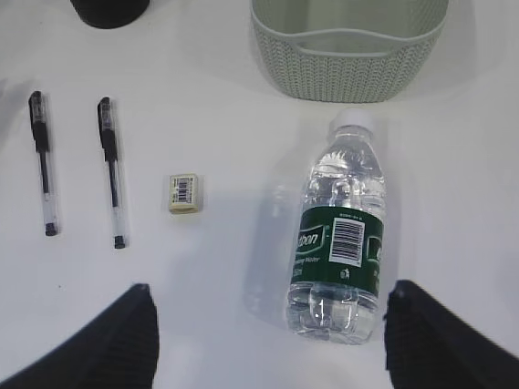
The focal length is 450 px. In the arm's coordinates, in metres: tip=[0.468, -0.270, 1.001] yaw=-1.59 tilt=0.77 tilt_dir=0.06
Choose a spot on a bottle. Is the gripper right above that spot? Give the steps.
Bottle: pixel (332, 296)
Spot straight below the gripper: (288, 337)
Error right in the picture ≈ 0.030 m
Error up in the picture ≈ 0.022 m
Picture right, in the arm's axes = (cos(yaw), sin(yaw)) = (cos(-1.59), sin(-1.59)) = (-0.019, -1.000)
Picture up, in the arm's axes = (-sin(yaw), cos(yaw)) = (1.000, -0.019)
Move = error right · picture right + error up · picture up = 0.030 · (-0.019, -1.000) + 0.022 · (1.000, -0.019) = (0.021, -0.030) m
Goal = tip + move = (0.468, -0.270) + (0.021, -0.030) = (0.489, -0.300) m
Distance to move = √(0.021² + (-0.030)²) = 0.037 m
Lined up (within 0.02 m)? 0.037 ≥ 0.02, so no
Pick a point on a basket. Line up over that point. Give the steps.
Basket: pixel (328, 50)
Spot straight below the gripper: (288, 337)
Error right in the picture ≈ 0.036 m
Error up in the picture ≈ 0.200 m
Picture right, in the arm's axes = (cos(yaw), sin(yaw)) = (cos(-1.59), sin(-1.59)) = (-0.019, -1.000)
Picture up, in the arm's axes = (-sin(yaw), cos(yaw)) = (1.000, -0.019)
Move = error right · picture right + error up · picture up = 0.036 · (-0.019, -1.000) + 0.200 · (1.000, -0.019) = (0.199, -0.040) m
Goal = tip + move = (0.468, -0.270) + (0.199, -0.040) = (0.667, -0.310) m
Distance to move = √(0.199² + (-0.040)²) = 0.203 m
Lined up to begin with (within 0.02 m)? 0.203 ≥ 0.02, so no
